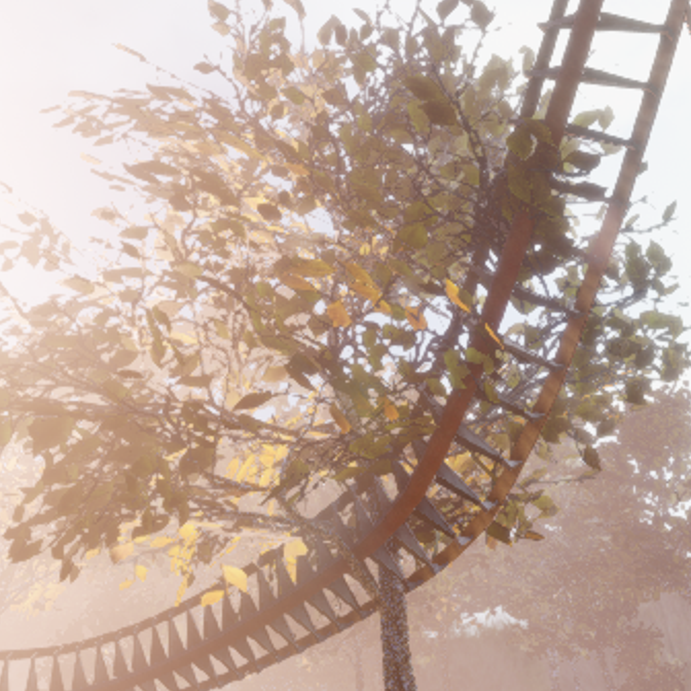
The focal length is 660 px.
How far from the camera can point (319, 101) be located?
63.6 ft

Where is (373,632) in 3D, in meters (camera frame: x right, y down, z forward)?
(2.90, 22.77, 59.25)

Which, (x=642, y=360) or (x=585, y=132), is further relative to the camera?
(x=642, y=360)

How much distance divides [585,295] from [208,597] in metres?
9.70

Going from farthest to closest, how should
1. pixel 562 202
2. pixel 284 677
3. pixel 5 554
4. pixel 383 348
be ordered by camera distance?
pixel 284 677 → pixel 5 554 → pixel 383 348 → pixel 562 202

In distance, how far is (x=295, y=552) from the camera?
13.3m

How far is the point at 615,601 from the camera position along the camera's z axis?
7869 centimetres

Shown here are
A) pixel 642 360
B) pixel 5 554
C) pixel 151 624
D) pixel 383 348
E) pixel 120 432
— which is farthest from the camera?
pixel 5 554

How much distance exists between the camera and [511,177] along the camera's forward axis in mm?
9250

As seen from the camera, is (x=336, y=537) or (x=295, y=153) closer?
(x=295, y=153)

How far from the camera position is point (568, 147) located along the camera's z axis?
49.7 ft

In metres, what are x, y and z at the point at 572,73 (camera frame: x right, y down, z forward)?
(3.46, -4.15, 9.10)

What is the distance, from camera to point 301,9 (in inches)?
554

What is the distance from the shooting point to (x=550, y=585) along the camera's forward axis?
75.6m

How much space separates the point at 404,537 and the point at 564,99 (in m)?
8.38

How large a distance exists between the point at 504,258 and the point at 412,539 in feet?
19.3

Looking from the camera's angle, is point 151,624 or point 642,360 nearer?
point 642,360

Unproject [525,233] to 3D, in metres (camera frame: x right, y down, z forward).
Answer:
(2.81, -1.76, 9.77)

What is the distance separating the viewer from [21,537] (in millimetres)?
12955

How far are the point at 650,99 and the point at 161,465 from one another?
370 inches

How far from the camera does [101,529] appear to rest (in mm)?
12524

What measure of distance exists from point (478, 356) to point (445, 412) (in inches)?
62.5

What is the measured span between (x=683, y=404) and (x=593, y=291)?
58624mm
